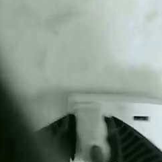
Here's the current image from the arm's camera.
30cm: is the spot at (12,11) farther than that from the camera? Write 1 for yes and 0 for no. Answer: 0
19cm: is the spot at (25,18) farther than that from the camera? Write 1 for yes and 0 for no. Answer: 0
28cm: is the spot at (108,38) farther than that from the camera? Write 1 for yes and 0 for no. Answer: 0
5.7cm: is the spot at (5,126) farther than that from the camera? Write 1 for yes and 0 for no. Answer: 1
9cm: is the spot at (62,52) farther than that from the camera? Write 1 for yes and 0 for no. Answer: 1
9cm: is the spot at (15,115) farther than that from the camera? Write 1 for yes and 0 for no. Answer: 1
